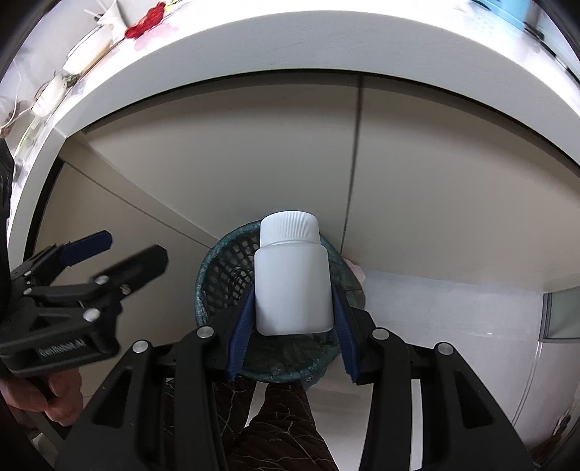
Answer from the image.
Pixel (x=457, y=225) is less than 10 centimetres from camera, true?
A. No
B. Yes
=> A.
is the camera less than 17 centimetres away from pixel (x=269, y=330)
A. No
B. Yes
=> B.
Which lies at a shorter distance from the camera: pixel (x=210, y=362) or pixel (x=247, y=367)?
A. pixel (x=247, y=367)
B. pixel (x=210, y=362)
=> B.
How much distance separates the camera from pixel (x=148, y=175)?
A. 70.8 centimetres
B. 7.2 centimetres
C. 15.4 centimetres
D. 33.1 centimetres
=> D.
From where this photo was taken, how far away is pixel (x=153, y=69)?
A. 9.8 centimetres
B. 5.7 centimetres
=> A.
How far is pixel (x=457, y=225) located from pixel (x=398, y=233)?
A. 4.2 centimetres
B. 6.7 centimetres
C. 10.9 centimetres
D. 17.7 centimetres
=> C.
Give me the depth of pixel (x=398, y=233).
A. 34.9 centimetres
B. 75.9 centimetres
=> A.
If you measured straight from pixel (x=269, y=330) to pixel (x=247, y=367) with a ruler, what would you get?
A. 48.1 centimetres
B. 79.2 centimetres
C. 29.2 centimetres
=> C.
